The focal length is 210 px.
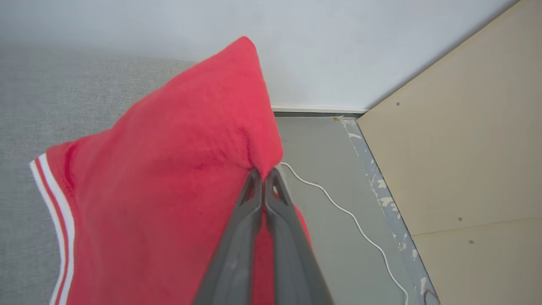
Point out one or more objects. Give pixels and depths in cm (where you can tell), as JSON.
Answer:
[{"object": "thin white cable", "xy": [359, 228]}, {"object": "beige panel", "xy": [457, 161]}, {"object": "pale wall", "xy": [338, 51], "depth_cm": 57.3}, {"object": "garment", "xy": [169, 181]}]

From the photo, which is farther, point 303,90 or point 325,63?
point 303,90

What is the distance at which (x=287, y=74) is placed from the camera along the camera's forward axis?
1.955 ft

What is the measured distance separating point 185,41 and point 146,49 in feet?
0.263

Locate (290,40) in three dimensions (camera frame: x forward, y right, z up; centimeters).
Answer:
(49.8, 4.5, 31.1)

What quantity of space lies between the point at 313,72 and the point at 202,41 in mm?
329

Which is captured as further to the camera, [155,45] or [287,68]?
[287,68]

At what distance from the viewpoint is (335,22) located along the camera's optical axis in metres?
0.489

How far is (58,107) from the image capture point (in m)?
0.226

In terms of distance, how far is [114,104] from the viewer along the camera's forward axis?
0.260 meters

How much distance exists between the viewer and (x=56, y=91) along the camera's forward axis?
0.766 feet

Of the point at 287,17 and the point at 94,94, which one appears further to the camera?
the point at 287,17

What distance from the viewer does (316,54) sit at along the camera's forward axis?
560 millimetres

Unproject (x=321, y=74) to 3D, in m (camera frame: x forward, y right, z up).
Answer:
(0.635, 0.152, 0.289)

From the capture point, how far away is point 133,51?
1.345 ft

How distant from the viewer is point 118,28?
365 millimetres

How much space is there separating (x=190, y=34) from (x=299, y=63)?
0.946ft

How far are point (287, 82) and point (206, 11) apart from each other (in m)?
0.295
